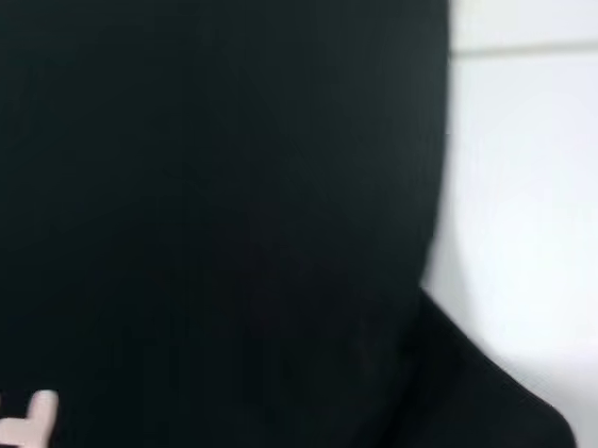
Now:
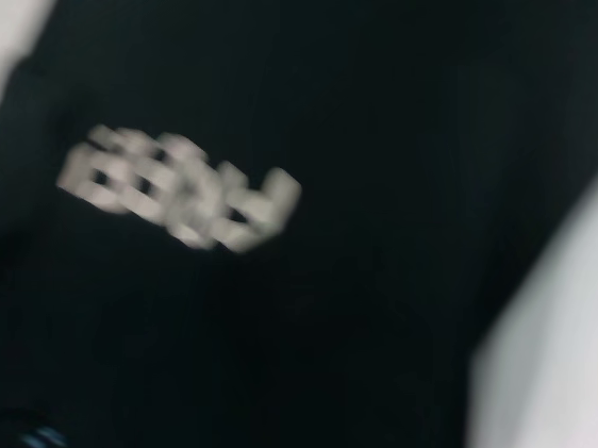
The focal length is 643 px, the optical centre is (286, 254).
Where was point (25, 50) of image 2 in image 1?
out of view
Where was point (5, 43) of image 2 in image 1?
out of view
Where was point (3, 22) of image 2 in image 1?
out of view
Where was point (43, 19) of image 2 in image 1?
out of view
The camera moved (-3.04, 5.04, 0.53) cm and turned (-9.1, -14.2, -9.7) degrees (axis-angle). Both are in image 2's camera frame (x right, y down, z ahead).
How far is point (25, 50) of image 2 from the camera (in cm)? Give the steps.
In image 1: out of view, so can't triangulate
Depth ≈ 49.5 cm
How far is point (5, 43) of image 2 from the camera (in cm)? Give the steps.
In image 1: out of view, so can't triangulate
Depth ≈ 51.3 cm
